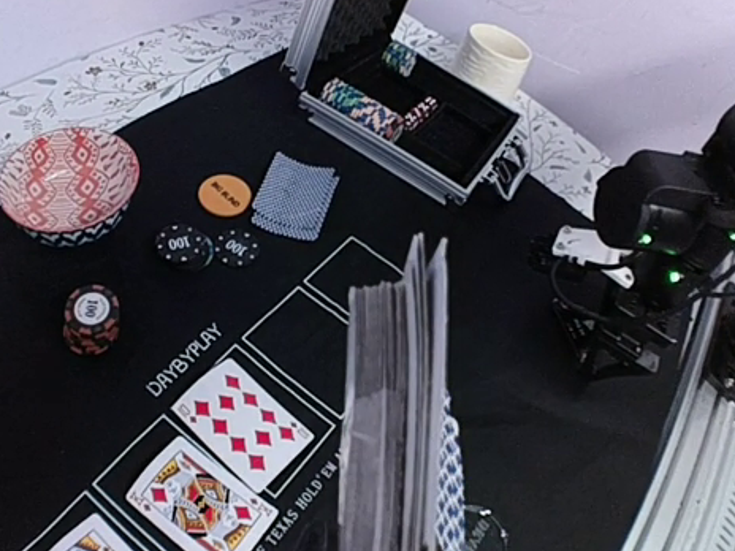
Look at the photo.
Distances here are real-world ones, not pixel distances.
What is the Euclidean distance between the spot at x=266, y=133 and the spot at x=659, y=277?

I get 394 millimetres.

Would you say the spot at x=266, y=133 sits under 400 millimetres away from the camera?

no

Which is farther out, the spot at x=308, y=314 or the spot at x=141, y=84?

The more distant is the spot at x=141, y=84.

